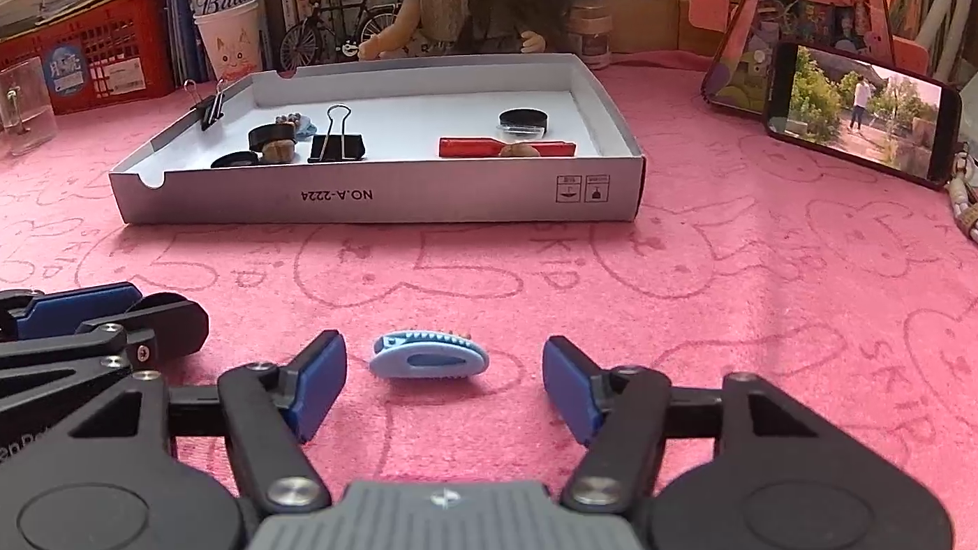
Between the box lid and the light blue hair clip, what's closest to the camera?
the light blue hair clip

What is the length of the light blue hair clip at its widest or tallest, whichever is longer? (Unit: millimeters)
39 millimeters

